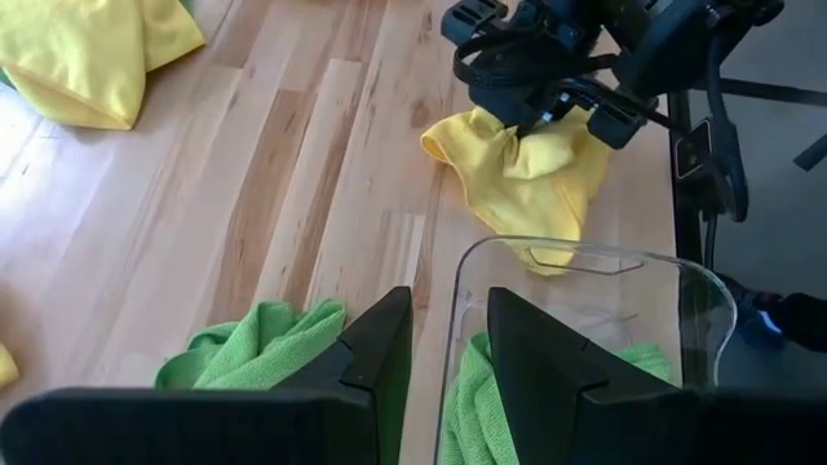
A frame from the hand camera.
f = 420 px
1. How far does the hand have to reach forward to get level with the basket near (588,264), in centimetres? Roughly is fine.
25 cm.
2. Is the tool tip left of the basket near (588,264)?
Yep.
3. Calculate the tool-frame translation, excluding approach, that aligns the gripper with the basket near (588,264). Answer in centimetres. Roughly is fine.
14 cm right; 10 cm down.
